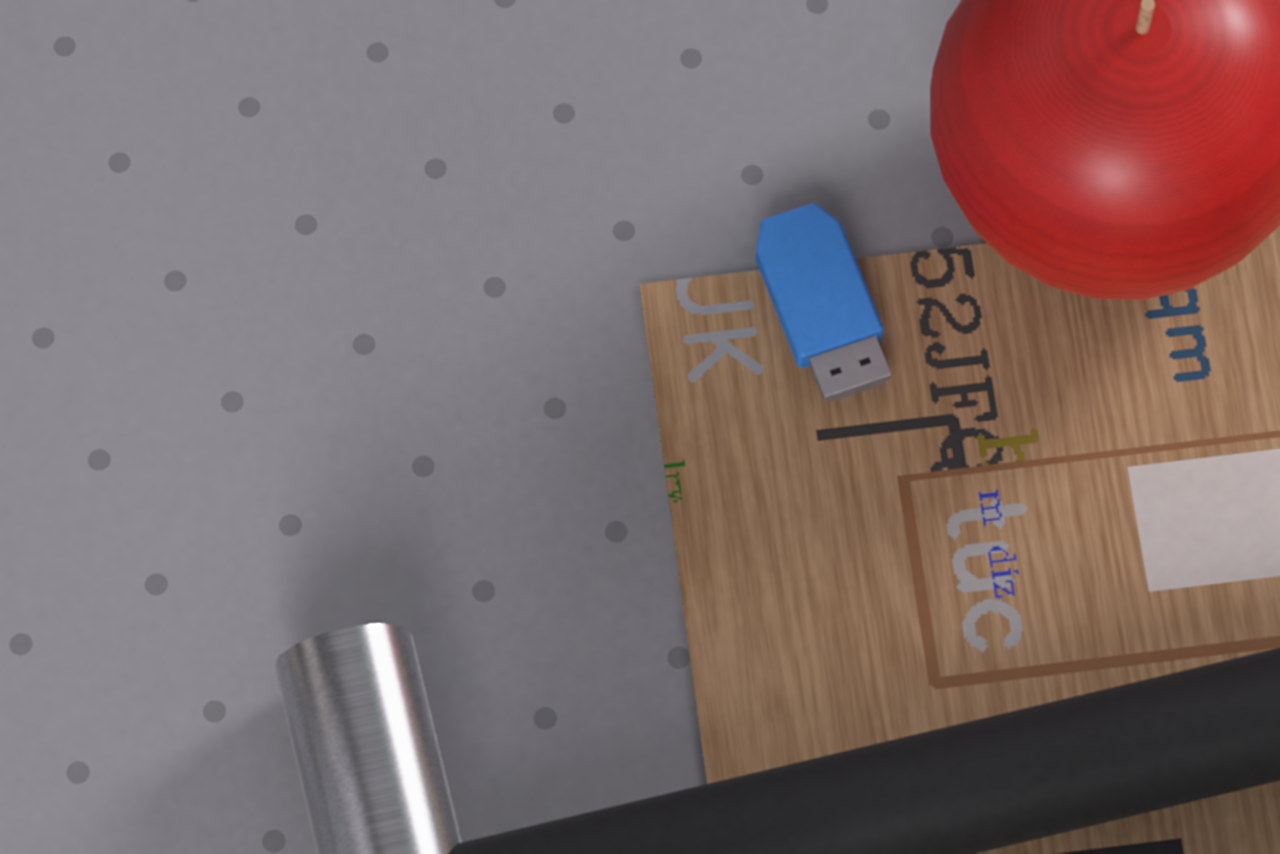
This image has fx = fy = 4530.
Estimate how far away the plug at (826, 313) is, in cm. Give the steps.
Real size ≈ 4.0 cm
Endpoints: (786, 212), (858, 392)
Apparent size = √((858 − 786)² + (392 − 212)²) = 194 px
Distance from the camera = focal length × real size ÷ apparent size = 4530 × 4.0 ÷ 194 = 93.4 cm
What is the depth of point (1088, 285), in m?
0.87
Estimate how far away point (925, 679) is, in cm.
87.7
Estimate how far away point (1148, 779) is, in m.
0.85
